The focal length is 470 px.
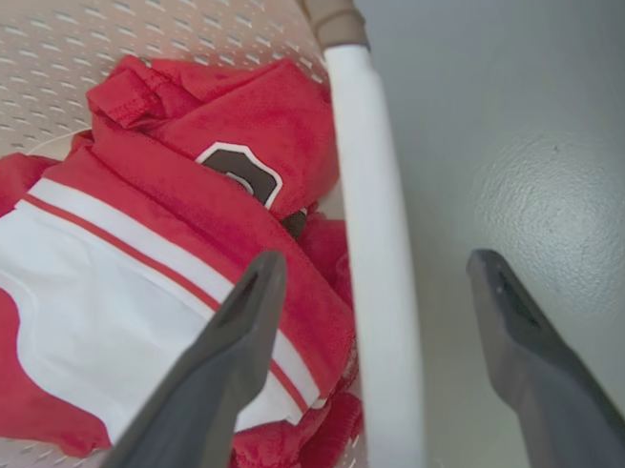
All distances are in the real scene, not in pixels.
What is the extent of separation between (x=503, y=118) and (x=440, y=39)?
47 mm

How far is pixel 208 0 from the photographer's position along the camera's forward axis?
0.510 feet

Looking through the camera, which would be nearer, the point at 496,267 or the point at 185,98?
the point at 496,267

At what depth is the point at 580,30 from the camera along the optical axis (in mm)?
191

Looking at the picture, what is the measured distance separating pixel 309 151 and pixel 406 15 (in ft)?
0.286

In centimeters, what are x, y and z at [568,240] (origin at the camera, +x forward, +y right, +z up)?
(20.1, 11.6, -0.3)

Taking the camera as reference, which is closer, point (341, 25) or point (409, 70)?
point (341, 25)

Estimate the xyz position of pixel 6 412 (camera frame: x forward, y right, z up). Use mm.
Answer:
(227, -141, -82)

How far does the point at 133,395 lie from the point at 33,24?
0.145m

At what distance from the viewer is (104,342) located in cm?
18.0

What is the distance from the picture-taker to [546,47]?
0.643 feet

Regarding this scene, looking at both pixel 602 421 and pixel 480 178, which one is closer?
pixel 602 421

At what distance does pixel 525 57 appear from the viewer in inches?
7.84

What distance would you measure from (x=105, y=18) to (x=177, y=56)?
0.090 feet

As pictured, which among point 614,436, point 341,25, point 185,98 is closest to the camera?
point 614,436

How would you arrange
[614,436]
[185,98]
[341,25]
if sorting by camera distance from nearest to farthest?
[614,436] → [341,25] → [185,98]

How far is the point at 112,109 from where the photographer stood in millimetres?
187

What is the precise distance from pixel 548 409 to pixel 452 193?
154 mm

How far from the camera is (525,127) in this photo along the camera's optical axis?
0.664 ft

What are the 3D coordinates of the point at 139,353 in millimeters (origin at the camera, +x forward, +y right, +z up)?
(173, -60, -42)

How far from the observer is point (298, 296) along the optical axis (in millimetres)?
174

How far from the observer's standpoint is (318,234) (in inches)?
7.77

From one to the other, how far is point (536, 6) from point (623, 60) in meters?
0.045
